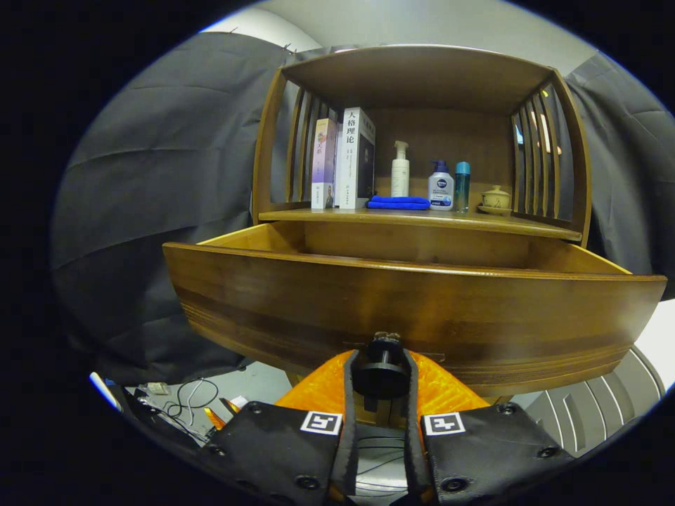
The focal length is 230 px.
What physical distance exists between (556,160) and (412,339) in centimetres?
44.5

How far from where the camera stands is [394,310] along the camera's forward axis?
145 millimetres

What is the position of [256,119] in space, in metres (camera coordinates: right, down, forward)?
(-0.439, -0.729, 0.889)

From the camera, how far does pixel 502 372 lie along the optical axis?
0.129 m

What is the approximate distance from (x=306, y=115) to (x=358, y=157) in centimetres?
20.3

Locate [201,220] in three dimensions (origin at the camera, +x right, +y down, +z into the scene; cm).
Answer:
(-55.7, -15.1, 80.3)

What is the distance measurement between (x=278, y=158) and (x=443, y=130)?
657mm

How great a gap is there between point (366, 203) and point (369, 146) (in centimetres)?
18.5

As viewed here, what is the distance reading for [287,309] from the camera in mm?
174

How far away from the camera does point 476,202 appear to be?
54.6 cm

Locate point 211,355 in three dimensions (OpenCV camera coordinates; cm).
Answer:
(-62.8, 52.8, 86.7)

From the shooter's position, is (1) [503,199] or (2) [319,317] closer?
(2) [319,317]

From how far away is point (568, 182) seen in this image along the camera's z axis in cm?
59.8

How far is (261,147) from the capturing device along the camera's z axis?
372 mm

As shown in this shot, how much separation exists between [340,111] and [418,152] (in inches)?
11.72

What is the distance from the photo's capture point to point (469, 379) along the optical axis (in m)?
0.138

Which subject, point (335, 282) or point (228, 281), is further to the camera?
point (228, 281)

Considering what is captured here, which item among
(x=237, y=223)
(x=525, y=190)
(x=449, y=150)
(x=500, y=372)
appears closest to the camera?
(x=500, y=372)

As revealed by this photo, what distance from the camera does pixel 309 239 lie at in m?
0.478

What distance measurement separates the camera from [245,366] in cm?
97.8

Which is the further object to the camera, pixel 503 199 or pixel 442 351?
pixel 503 199

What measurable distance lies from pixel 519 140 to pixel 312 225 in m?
0.602

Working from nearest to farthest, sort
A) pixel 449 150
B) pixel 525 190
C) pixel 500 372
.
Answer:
1. pixel 500 372
2. pixel 525 190
3. pixel 449 150
